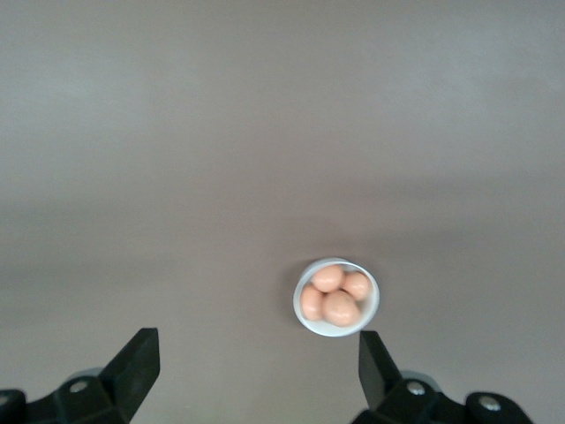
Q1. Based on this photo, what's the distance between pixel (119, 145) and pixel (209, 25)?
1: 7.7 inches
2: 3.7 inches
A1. 1

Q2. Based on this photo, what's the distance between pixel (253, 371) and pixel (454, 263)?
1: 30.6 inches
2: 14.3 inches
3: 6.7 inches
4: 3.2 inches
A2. 2

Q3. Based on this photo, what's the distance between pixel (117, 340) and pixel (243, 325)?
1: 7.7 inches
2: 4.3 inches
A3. 1

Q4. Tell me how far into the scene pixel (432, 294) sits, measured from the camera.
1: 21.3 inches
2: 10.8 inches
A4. 1

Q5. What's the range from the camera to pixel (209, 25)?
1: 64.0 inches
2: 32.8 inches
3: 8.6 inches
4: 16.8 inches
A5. 4

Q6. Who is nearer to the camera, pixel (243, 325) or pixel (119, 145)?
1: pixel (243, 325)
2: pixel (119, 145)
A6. 2

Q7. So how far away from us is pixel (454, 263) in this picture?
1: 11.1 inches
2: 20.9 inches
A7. 2

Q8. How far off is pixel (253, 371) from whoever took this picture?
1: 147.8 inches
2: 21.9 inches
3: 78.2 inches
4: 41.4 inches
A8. 2

